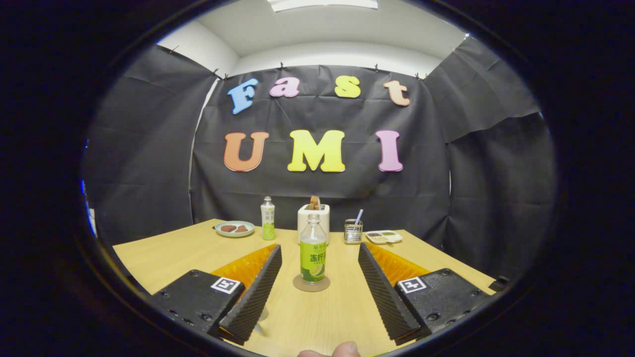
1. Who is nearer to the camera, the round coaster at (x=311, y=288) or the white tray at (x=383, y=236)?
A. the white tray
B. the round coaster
B.
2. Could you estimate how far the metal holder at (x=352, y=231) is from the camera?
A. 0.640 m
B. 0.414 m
A.
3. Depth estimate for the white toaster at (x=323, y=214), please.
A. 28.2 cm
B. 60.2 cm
B.
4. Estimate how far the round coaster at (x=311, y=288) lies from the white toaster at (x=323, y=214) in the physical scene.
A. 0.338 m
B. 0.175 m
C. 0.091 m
A.
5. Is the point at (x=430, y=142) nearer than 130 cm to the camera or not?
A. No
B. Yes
B.
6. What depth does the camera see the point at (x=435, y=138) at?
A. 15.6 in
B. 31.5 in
B.
